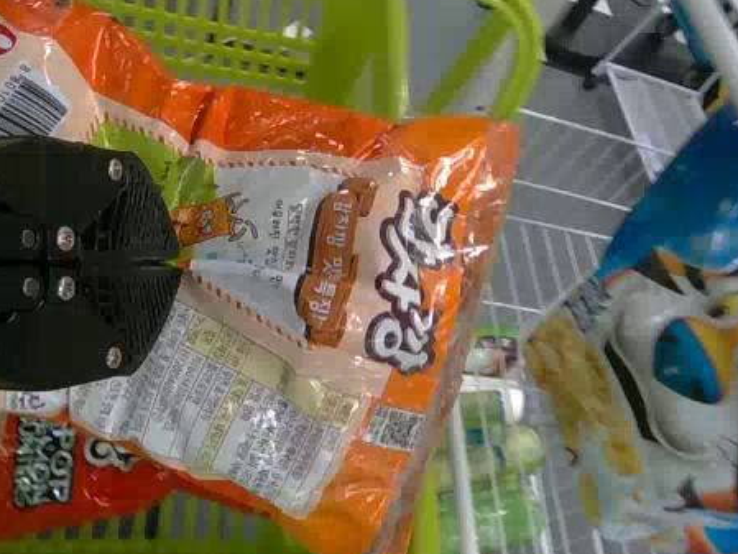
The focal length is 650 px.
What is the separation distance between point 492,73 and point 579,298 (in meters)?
0.174

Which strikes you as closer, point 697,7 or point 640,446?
point 697,7

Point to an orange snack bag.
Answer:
[306, 232]

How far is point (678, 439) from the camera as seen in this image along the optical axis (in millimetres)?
384

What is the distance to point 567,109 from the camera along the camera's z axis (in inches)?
78.82

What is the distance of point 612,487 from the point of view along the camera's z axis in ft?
1.363

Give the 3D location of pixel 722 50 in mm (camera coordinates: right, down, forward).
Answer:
(147, -95, 260)

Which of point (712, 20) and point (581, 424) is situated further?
point (581, 424)

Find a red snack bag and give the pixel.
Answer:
(43,480)

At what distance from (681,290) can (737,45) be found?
0.181 meters

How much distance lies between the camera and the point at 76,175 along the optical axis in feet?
0.456

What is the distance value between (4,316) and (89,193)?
0.110 ft

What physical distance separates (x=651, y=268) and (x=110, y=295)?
361 mm

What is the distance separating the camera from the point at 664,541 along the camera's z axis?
1.412 ft

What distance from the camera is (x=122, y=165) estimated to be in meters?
0.152

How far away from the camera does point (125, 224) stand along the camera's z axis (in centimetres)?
15.9

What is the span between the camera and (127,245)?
16.1 centimetres

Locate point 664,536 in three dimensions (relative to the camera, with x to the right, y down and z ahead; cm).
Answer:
(19.8, 17.4, 42.7)

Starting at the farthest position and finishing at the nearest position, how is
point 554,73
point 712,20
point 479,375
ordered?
point 554,73
point 479,375
point 712,20
